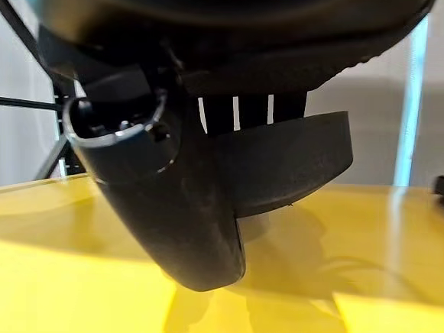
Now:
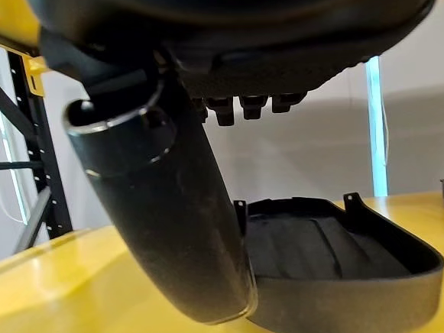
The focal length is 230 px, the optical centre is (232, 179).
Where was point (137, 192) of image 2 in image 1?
on the gripper
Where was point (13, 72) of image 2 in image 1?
hidden
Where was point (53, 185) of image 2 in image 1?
hidden
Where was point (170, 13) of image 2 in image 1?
on the gripper
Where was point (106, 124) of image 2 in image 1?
on the gripper
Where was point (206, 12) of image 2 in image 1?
on the gripper
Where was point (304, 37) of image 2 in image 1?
on the gripper
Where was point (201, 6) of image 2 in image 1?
on the gripper
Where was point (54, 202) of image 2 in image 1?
hidden
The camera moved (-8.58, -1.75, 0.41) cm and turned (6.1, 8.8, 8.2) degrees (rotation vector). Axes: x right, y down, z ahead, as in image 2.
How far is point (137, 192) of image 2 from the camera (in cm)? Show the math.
Match in image 1: it moves with the camera, so can't triangulate
Depth ~ 6.0 cm
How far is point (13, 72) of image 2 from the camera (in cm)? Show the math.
Match in image 1: hidden, so can't triangulate
Depth ~ 61.4 cm
